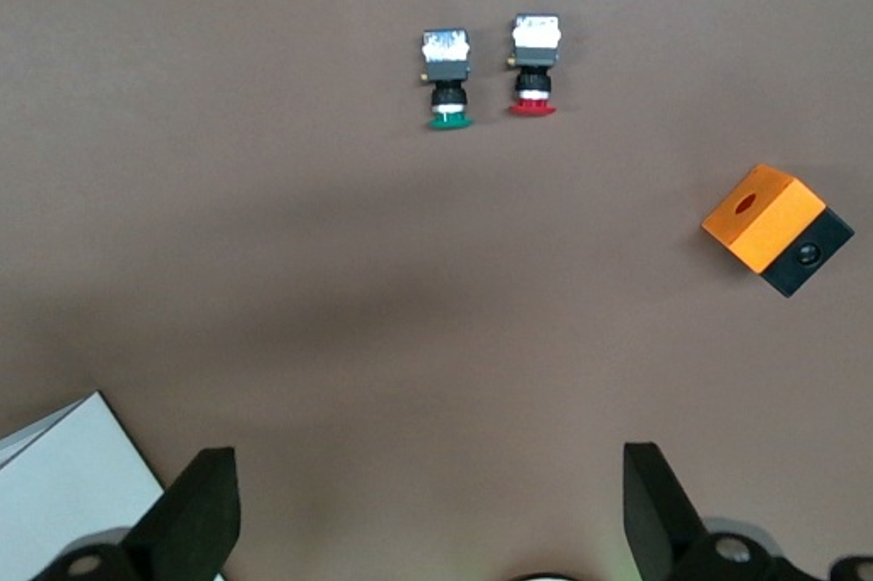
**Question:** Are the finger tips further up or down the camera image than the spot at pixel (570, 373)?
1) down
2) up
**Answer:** 1) down

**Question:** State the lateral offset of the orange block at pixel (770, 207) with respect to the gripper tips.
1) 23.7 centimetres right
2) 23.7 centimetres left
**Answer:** 1) 23.7 centimetres right

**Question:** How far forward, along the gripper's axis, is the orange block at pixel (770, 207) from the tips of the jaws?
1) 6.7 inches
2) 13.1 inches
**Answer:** 2) 13.1 inches

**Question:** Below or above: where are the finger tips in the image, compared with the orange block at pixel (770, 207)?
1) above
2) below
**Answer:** 2) below

